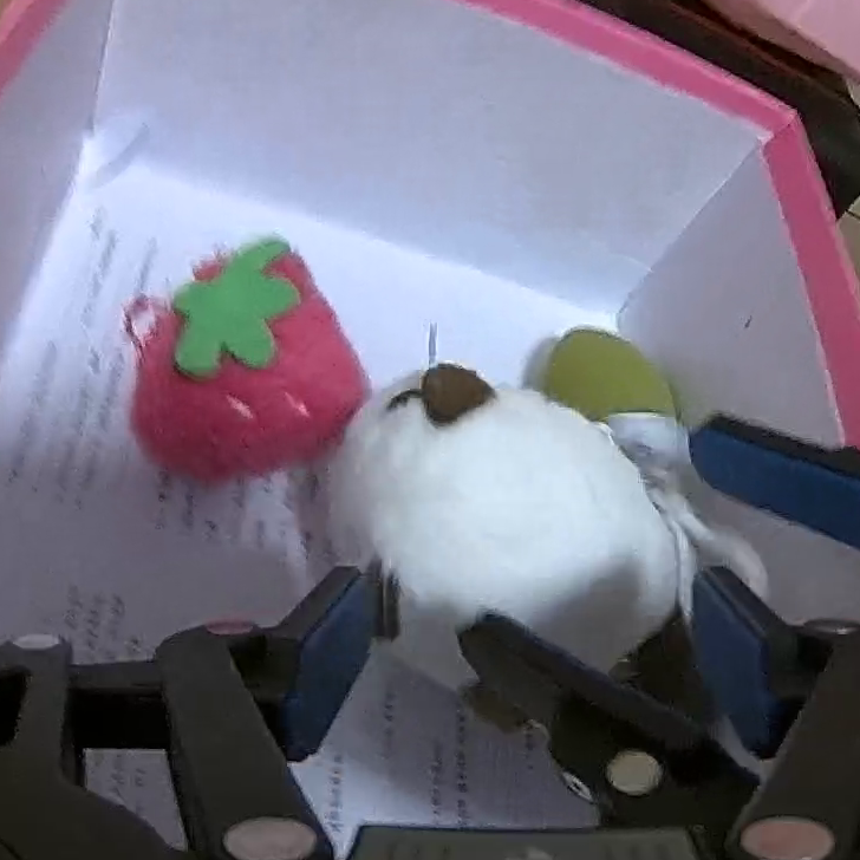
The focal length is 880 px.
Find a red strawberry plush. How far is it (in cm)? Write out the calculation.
Pixel: (248, 384)
Opposite edges: (186, 285), (285, 467)
Size in the image = √((285 − 186)² + (467 − 285)²) = 207 px
True size ≈ 5.2 cm
Distance = focal length × true size / size in the image = 880 × 5.2 / 207 = 22.1 cm
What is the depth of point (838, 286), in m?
0.217
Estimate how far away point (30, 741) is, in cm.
6.7
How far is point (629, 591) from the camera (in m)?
0.162
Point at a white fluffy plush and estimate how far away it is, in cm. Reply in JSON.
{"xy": [510, 507], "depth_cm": 15.7}
